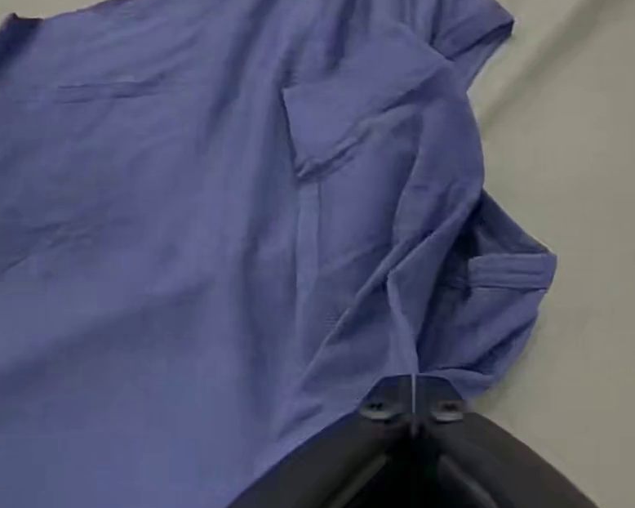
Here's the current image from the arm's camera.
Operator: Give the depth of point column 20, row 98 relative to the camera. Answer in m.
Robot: about 0.32 metres
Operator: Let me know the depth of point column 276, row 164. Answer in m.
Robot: about 0.20 metres
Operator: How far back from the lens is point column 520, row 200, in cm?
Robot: about 21 centimetres
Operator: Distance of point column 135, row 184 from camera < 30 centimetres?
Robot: yes
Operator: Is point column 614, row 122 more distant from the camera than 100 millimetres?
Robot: yes
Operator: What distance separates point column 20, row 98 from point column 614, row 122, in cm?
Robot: about 42 centimetres
